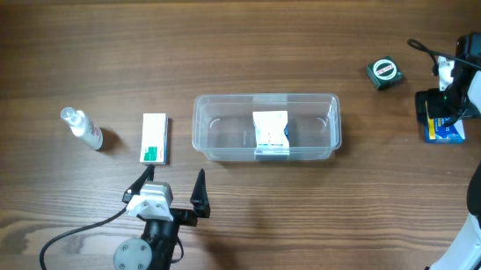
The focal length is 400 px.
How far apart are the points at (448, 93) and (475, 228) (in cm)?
33.0
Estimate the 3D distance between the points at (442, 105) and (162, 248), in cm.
61.6
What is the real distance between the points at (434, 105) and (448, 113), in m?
0.03
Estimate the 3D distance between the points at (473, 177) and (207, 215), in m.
0.44
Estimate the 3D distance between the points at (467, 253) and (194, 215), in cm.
45.4
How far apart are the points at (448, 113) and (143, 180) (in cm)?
62.2
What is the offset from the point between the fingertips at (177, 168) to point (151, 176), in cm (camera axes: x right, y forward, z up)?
-5.0, 0.6, -1.5
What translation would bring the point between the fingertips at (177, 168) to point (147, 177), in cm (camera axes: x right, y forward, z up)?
-5.2, -1.2, -1.6
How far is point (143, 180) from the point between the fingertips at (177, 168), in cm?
6.3
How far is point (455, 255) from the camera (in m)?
0.62
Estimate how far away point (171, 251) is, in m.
0.69
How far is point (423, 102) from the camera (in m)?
0.87
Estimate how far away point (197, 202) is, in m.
0.69
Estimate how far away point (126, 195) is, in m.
0.70
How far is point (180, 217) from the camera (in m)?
0.68
